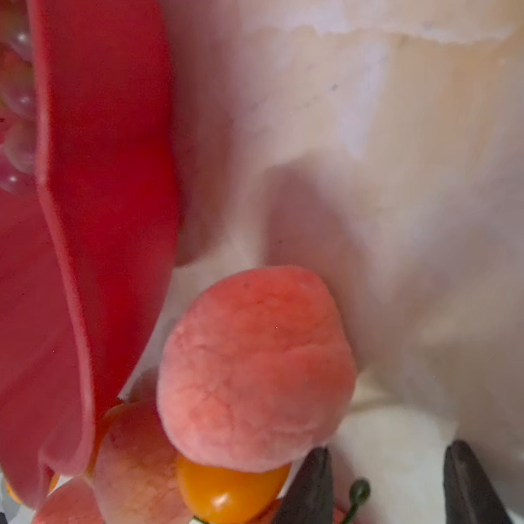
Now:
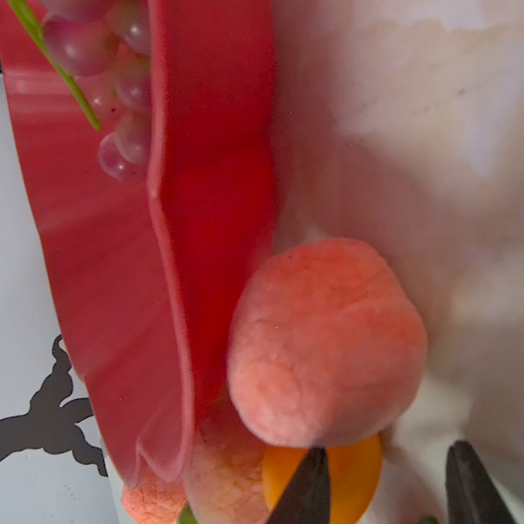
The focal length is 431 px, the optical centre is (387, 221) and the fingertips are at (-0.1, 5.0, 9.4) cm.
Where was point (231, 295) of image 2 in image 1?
[140, 297]
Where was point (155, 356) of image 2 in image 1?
[59, 376]
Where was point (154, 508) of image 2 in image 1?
out of view
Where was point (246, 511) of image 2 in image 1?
[161, 509]
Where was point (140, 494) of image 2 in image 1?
out of view
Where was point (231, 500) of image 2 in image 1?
[146, 499]
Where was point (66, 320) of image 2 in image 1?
out of view
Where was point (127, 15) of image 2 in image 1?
[13, 23]
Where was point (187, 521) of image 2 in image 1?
out of view
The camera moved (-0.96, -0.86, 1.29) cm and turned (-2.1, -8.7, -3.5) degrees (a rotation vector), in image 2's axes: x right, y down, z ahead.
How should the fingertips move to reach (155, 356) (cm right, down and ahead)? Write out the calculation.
Match in image 1: (59, 376)
Lens distortion: small
Corrected for the turn = (59, 376) rotated by (2.1, 8.7, 3.5) degrees = (148, 328)
Disparity in y = 328 - 356 = -28 px
Pixels from centre = 328 - 221 = 107 px
Depth = (focal length · move down - pixels from centre · move ahead) / disparity = (431 · (-0.86) - 107 · 1.29) / (-28) = (-370.66 - 138.03) / (-28) = -508.69 / (-28) = 18.2 cm
Right of the camera ≈ -9.8 cm
Down from the camera ≈ 5.3 cm
From the fingertips = (right, down, depth) - fingertips = (-9.8, 5.3, 18.2) - (-0.1, 5.0, 9.4) = (-9.7, 0.3, 8.8) cm
Between the fingers? no
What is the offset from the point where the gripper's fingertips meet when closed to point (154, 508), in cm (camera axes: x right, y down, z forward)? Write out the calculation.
Match in image 1: out of view, so can't triangulate
Depth ≈ 23.3 cm
Right of the camera ≈ -12.6 cm
Down from the camera ≈ 14.6 cm
From the fingertips = (right, down, depth) - fingertips = (-12.6, 14.6, 23.3) - (-0.1, 5.0, 9.4) = (-12.5, 9.6, 13.9) cm
Between the fingers? no
